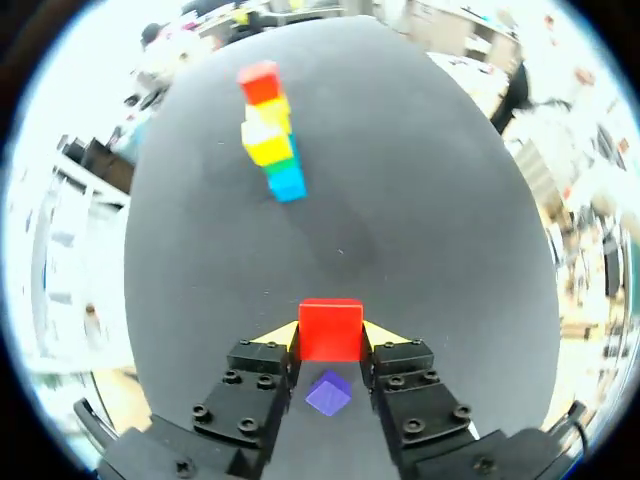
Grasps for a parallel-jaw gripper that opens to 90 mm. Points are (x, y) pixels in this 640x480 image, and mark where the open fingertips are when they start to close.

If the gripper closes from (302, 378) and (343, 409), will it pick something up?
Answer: Yes

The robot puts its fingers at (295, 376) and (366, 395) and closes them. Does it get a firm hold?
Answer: Yes

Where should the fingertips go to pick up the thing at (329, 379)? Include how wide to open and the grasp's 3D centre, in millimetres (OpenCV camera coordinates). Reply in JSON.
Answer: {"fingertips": [[308, 373], [350, 402]], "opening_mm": 53, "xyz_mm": [0, 141, 171]}

